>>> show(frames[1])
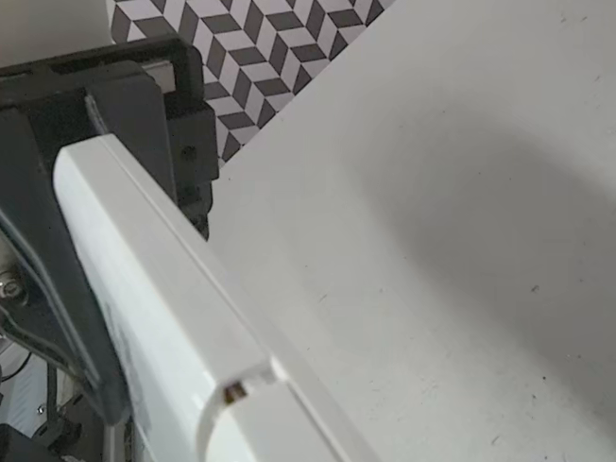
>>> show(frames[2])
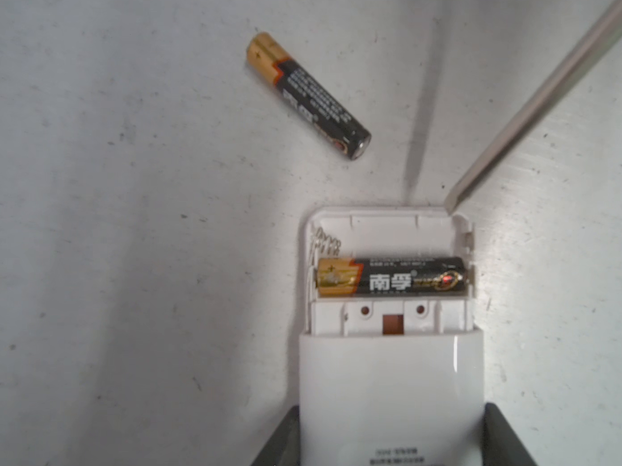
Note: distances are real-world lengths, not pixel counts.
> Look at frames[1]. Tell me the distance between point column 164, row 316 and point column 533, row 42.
0.358 m
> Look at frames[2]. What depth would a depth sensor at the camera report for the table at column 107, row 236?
0.114 m
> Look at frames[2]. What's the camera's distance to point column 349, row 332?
0.082 m
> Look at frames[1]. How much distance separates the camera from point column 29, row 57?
0.185 m
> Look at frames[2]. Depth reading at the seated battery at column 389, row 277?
0.082 m
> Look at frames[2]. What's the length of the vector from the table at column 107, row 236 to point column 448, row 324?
0.109 m
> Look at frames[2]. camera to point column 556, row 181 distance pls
0.088 m
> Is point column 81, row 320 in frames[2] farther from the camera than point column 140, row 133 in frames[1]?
no
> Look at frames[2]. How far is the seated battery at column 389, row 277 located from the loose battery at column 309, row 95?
0.059 m
